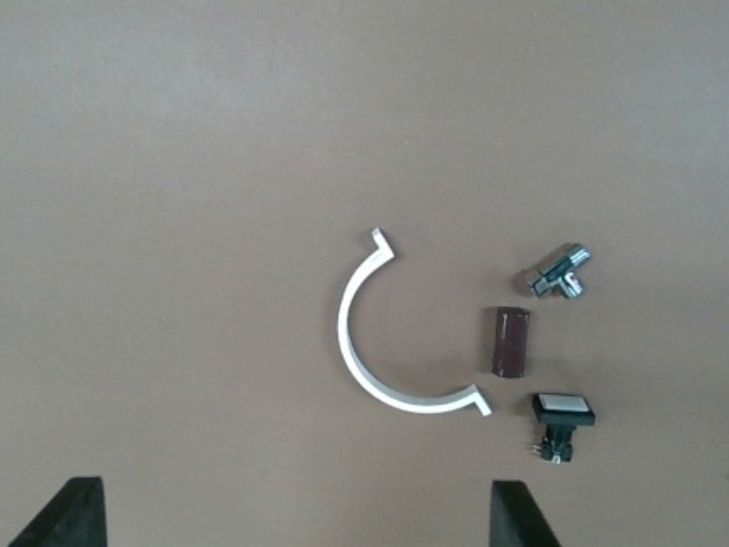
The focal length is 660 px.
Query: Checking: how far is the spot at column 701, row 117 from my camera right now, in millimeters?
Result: The camera is 585 mm from the spot at column 701, row 117.
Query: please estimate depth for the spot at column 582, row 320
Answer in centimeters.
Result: It's about 61.9 cm away.
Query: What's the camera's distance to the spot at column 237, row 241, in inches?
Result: About 24.2 in from the camera.
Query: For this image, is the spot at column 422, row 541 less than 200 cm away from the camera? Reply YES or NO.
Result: YES
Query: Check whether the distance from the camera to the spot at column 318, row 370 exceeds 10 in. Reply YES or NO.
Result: YES
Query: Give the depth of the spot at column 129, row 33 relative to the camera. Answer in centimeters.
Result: It's about 58.6 cm away.
